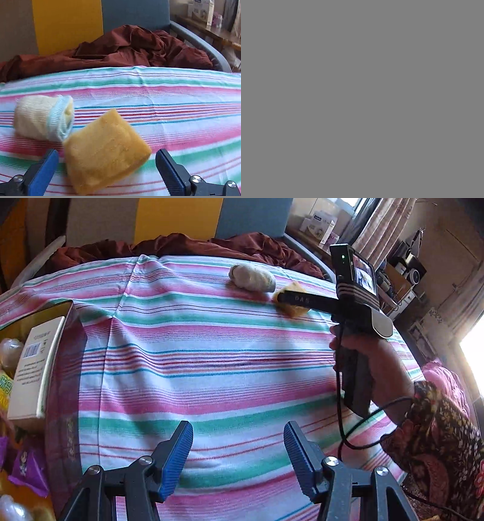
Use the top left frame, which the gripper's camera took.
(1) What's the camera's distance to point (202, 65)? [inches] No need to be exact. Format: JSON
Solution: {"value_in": 15}
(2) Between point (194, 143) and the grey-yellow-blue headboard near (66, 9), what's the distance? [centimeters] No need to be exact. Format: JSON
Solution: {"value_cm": 74}
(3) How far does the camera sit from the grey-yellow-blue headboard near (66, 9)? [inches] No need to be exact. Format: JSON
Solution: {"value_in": 22}
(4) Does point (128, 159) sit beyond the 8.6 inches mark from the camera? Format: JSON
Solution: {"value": false}
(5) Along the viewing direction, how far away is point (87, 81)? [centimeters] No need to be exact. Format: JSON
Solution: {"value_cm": 22}
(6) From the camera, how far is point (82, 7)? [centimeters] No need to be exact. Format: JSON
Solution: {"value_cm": 57}
